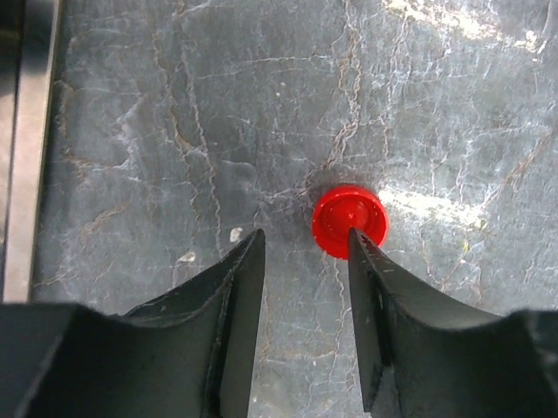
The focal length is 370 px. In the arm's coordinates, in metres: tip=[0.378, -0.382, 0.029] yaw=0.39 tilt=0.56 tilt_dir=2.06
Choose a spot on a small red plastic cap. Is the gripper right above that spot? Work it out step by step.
Small red plastic cap: pixel (349, 206)
Where the gripper would land: (308, 224)
Error right in the picture ≈ 0.018 m
Error up in the picture ≈ 0.011 m
Picture right, in the arm's axes = (cos(yaw), sin(yaw)) = (cos(0.39), sin(0.39)) = (0.925, 0.380)
Picture up, in the arm's axes = (-sin(yaw), cos(yaw)) = (-0.380, 0.925)
Move = error right × picture right + error up × picture up = 0.018 × (0.925, 0.380) + 0.011 × (-0.380, 0.925) = (0.012, 0.017) m
Goal = tip + move = (0.378, -0.382) + (0.012, 0.017) = (0.390, -0.365) m
Distance to move = √(0.012² + 0.017²) = 0.021 m
Lined up (within 0.02 m)? 0.021 ≥ 0.02, so no
